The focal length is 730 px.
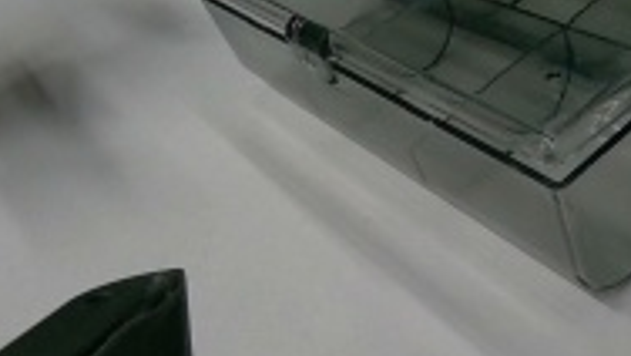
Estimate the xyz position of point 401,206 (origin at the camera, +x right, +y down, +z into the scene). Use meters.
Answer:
(0.026, 0.009, 0.220)

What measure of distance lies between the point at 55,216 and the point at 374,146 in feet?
0.437

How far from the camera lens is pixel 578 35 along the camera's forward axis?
20.3 centimetres

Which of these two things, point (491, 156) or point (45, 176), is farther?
point (45, 176)

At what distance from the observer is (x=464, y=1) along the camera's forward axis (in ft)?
0.808

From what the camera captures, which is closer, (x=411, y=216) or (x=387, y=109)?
(x=387, y=109)

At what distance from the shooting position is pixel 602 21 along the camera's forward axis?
21.5 centimetres

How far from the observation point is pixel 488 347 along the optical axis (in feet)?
0.559

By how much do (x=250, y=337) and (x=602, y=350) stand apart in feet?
0.320

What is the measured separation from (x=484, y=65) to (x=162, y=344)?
195mm

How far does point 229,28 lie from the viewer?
0.898ft

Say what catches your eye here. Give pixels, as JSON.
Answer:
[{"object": "box", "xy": [562, 8]}]

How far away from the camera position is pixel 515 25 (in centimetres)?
22.8

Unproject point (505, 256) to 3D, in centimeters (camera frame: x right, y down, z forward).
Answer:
(5.0, 2.1, 18.8)

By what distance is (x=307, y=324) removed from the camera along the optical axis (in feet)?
0.662

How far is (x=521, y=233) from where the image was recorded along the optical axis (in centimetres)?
17.4

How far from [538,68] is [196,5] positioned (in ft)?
0.704
